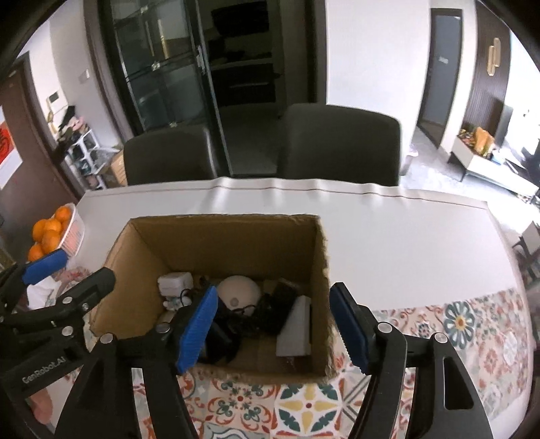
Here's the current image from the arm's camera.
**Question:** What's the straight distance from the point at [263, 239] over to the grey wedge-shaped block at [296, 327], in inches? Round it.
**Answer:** approx. 4 in

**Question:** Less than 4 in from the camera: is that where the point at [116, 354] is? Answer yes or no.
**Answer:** yes

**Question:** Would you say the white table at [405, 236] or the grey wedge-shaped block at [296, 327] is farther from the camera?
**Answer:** the white table

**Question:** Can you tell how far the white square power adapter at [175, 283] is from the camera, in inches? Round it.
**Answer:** approx. 11 in

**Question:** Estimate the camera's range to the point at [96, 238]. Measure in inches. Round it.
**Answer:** approx. 17 in

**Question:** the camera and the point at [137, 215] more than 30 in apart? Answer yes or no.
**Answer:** no

